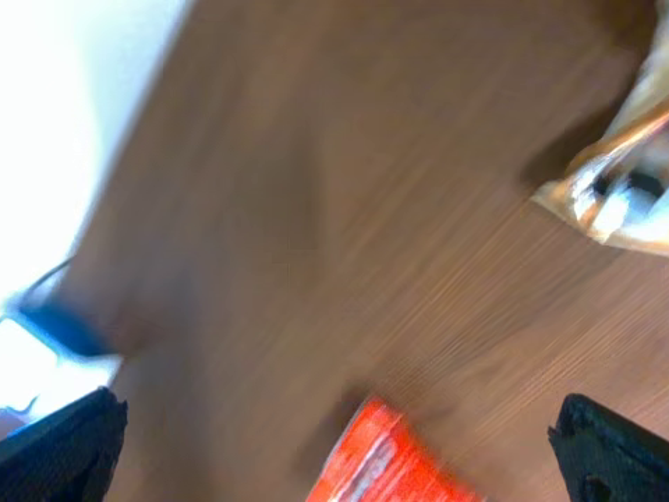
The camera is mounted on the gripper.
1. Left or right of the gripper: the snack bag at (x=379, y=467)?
Horizontally, the snack bag at (x=379, y=467) is offset from the gripper to the right.
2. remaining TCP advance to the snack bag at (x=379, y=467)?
Along the tool axis, the snack bag at (x=379, y=467) sits beyond the tool tip by 158 millimetres.
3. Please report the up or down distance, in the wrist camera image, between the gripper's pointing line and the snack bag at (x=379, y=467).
In the gripper's frame, the snack bag at (x=379, y=467) sits relative to its pointing line, up or down, at 206 millimetres down.
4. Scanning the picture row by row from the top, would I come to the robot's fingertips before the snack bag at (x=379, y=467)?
Yes.
